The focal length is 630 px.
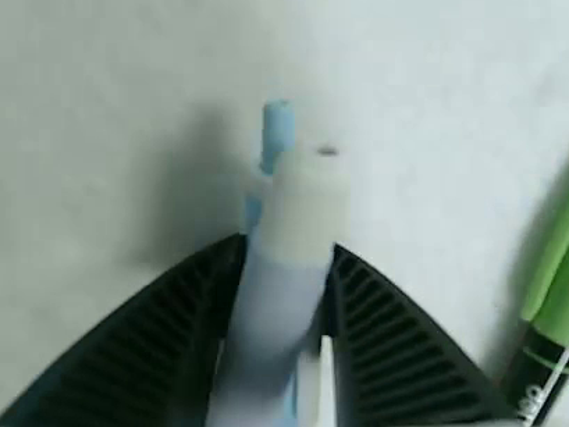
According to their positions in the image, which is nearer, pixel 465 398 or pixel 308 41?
pixel 465 398

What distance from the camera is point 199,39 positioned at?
13.4 cm

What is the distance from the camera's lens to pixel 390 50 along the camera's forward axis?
0.461 ft

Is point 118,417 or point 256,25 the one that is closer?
point 118,417

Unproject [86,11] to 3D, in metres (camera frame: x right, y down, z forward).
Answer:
(-0.041, -0.042, 0.130)

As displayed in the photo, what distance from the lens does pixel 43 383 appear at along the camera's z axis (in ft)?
0.31

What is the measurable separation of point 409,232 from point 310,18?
57mm

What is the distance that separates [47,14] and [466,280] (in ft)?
0.38

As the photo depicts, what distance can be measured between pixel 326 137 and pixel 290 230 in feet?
0.11

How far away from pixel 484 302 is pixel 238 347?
0.236 ft

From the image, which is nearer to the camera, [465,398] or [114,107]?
[465,398]

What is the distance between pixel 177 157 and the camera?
143 mm

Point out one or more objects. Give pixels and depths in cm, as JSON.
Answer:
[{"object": "pale-blue pen", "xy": [278, 130], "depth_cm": 12.7}]

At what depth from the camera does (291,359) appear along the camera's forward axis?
0.13 meters

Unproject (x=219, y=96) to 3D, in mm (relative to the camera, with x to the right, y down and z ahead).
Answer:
(-15, -26, 140)

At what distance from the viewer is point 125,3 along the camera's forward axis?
0.13 meters

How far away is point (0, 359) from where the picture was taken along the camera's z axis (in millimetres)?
155

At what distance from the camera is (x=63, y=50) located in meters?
0.13
